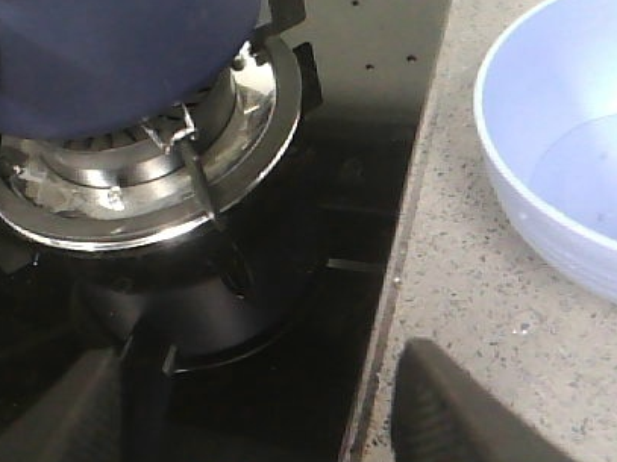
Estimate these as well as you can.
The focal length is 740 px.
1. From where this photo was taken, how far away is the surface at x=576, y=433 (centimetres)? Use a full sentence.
The range from the camera to the surface at x=576, y=433 is 27.3 cm.
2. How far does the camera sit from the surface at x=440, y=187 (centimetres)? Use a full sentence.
Looking through the camera, the surface at x=440, y=187 is about 35.1 cm away.
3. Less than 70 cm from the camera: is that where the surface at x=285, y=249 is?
Yes.
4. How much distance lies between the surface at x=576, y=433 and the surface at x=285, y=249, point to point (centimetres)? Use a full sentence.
The direct distance between the surface at x=576, y=433 and the surface at x=285, y=249 works out to 13.6 cm.
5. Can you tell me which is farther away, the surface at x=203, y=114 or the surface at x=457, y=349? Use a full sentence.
Ranking the surface at x=203, y=114 and the surface at x=457, y=349 by depth, the farther comes out as the surface at x=203, y=114.
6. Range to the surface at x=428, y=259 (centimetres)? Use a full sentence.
Along the camera's viewing axis, the surface at x=428, y=259 is 32.7 cm out.
